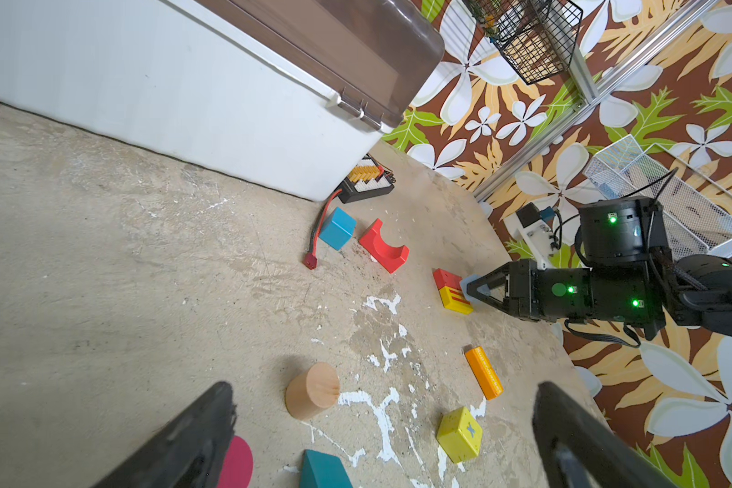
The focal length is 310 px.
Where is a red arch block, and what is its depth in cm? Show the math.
Pixel: (387, 254)
Endpoints: (368, 229), (402, 264)
Apparent size = √((402 - 368)² + (264 - 229)²) = 49 px
Physical size ≈ 6.2 cm
Distance from the camera = focal length × physical size / apparent size = 310 × 6.2 / 49 = 39.2 cm
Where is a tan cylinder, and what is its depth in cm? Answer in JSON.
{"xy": [314, 389], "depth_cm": 21.4}
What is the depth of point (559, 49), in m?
0.63
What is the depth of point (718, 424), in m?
0.56
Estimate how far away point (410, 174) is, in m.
0.68
